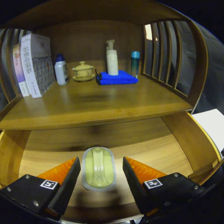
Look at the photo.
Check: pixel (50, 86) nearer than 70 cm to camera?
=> yep
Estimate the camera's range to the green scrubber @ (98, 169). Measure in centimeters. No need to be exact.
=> 16 cm from the camera.
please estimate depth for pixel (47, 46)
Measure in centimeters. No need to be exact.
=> That's 25 cm.
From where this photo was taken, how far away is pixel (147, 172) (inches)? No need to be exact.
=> Roughly 4 in from the viewpoint.
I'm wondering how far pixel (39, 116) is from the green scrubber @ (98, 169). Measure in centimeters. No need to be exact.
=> Approximately 17 cm.
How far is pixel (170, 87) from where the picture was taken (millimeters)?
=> Pixel (170, 87) sits about 312 mm away.
